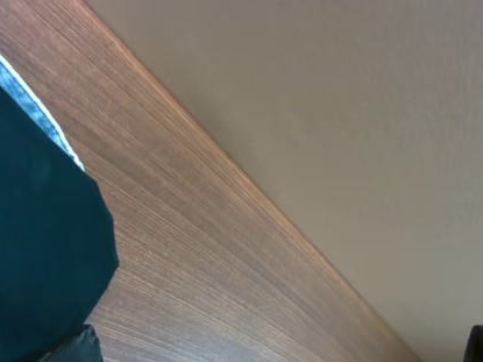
Prompt: How far forward must the end effector still travel before its fingertips draw level with the black fabric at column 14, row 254?
[1] 17.4 cm
[2] 8.2 cm
[3] 37.1 cm
Response: [2] 8.2 cm

Prompt: Would you need to slide right to line up with the black fabric?
[1] Yes
[2] No
Response: [2] No

